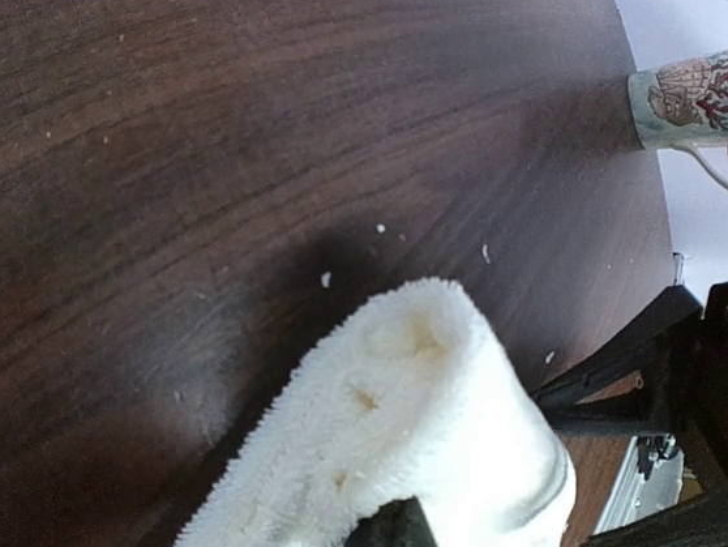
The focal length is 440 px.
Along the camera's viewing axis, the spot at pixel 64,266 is 6.2 cm out.
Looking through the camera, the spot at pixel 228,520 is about 7.2 cm away.
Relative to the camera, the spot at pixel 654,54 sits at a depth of 36.9 cm.
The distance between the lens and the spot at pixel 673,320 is 12.9 cm.
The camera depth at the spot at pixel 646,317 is 13.7 cm.
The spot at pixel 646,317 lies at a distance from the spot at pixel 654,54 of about 40.9 cm.
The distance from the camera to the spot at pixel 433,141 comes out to 12.6 cm.
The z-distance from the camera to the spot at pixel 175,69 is 7.5 cm.
